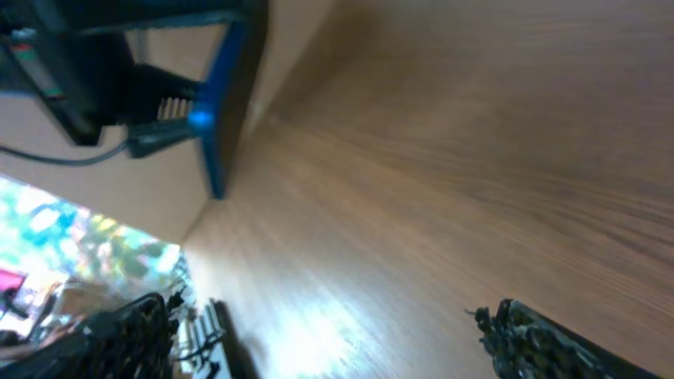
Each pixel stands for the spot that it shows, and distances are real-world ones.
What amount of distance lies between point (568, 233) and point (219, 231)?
63.2cm

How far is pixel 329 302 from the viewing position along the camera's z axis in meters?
0.388

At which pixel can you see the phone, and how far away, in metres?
(228,100), 0.156 metres

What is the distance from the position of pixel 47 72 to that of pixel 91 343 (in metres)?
0.145

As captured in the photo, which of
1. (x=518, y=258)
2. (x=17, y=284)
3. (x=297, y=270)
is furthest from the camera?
(x=17, y=284)

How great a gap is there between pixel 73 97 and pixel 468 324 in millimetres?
295

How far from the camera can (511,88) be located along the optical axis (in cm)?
34.2

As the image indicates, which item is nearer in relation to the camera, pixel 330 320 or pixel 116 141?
pixel 330 320

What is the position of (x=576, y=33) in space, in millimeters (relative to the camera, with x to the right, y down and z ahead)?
(227, -146, 317)

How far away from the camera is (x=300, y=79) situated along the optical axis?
80.1 centimetres

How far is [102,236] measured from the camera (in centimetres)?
227.1

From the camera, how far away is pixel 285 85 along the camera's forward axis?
2.803 ft

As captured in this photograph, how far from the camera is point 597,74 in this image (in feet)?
0.931

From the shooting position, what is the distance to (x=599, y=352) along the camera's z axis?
0.210 feet

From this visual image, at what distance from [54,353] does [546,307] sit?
0.266 metres

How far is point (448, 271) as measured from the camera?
298mm

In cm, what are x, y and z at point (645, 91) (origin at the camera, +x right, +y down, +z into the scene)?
(23.1, -7.3, 25.2)

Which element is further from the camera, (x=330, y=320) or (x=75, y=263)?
(x=75, y=263)
